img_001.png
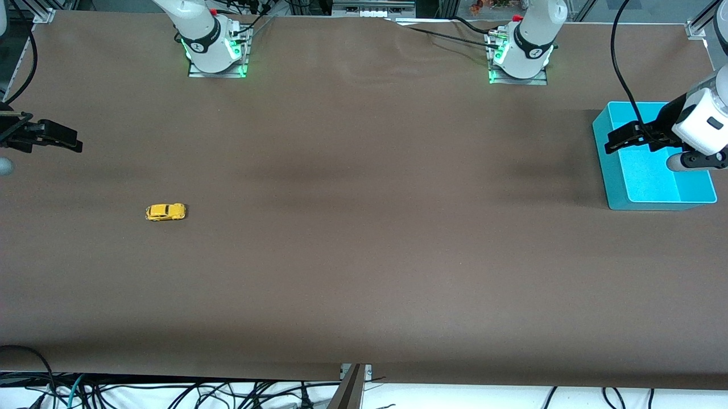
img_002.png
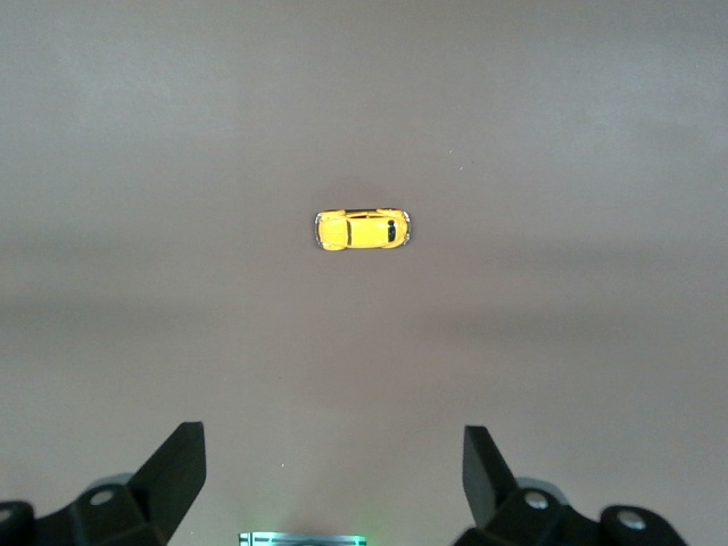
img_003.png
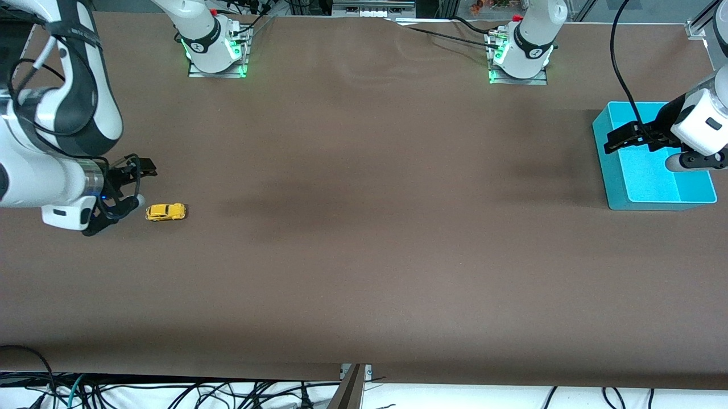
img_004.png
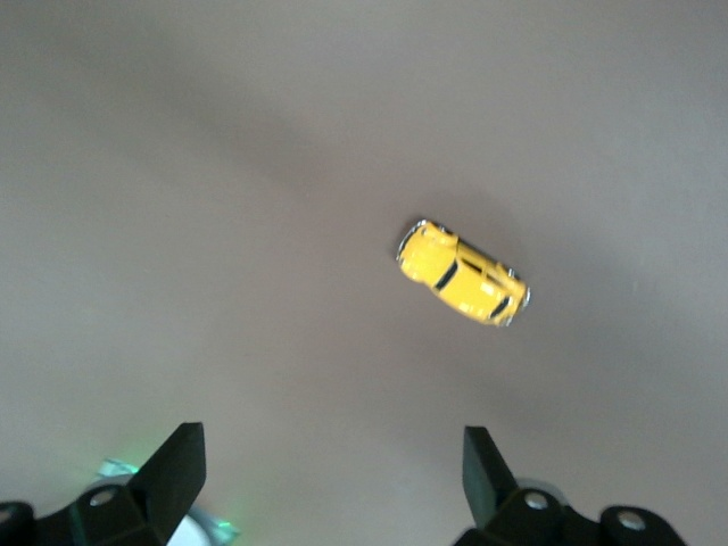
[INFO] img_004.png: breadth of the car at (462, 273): 4.7 centimeters.
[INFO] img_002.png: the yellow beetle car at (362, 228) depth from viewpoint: 51.0 centimeters.
